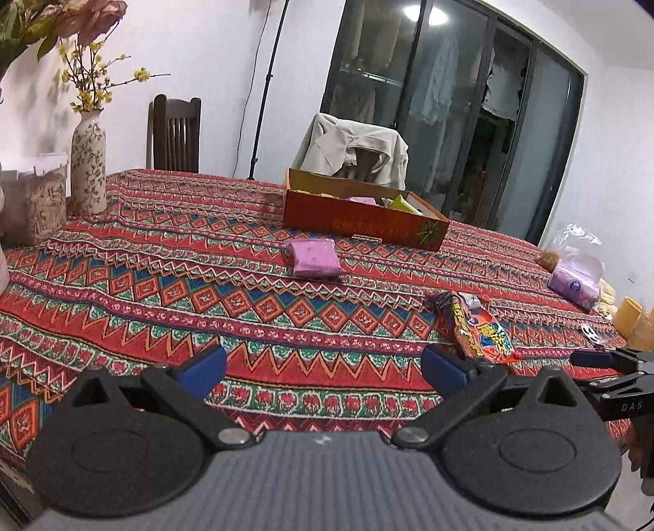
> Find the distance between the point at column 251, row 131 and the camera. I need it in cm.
Close to 175.8 centimetres.
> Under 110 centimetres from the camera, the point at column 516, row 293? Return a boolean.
True
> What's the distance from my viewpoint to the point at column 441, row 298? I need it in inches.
Looks like 15.2 inches.
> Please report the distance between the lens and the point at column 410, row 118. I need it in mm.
Depth: 2085 millimetres.
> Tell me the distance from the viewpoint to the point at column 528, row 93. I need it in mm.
1837 millimetres.
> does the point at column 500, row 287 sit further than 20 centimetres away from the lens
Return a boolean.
True
